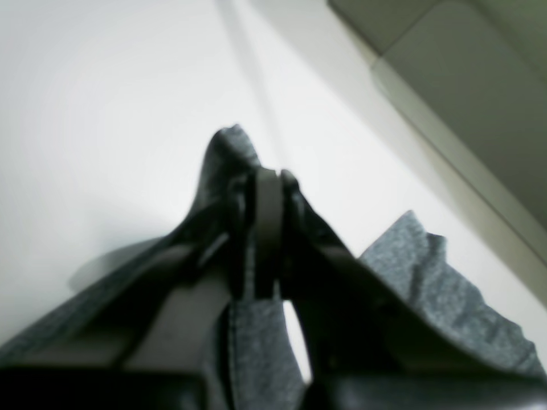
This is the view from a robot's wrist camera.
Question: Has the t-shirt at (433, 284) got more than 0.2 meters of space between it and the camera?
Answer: yes

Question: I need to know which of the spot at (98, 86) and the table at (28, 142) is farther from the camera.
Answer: the spot at (98, 86)

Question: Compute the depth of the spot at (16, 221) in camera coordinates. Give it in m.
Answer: approximately 0.167 meters

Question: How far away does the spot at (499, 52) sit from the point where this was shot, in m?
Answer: approximately 0.359 meters

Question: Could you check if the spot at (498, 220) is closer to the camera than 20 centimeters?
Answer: no

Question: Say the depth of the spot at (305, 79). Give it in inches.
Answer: approximately 13.5 inches

